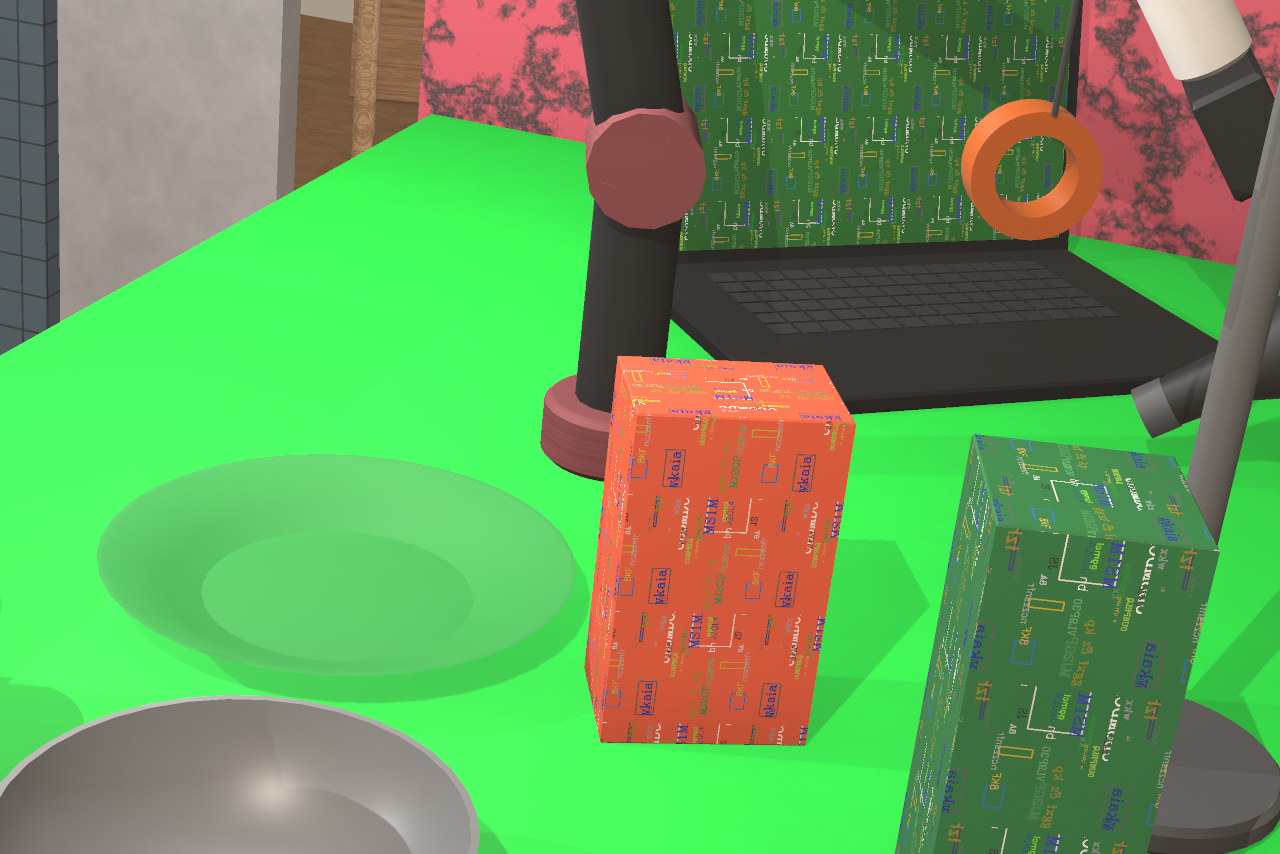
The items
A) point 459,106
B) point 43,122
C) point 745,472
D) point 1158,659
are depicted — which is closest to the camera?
point 1158,659

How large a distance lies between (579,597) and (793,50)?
0.566m

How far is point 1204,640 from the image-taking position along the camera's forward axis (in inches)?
39.85

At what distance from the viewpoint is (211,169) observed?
2.093 metres

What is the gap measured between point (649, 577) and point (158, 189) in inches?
55.45

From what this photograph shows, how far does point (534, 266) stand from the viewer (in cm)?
141.5

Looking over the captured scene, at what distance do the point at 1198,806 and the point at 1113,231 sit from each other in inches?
32.66

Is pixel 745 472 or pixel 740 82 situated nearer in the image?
pixel 745 472

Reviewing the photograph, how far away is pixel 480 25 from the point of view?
170.1 cm

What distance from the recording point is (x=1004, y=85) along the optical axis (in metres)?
1.490

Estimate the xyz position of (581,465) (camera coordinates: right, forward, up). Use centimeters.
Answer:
(-3.1, 110.3, -2.1)

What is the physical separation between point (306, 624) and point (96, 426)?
0.244 meters

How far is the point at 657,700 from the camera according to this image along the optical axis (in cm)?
86.4

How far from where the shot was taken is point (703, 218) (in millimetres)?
1415

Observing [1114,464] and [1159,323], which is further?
[1159,323]

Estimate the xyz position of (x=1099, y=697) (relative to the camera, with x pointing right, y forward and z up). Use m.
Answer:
(0.155, 0.693, -0.091)

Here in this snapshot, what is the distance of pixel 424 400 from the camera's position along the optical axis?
3.882 feet

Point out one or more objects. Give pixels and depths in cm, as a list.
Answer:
- plate [336, 565]: 98.1 cm
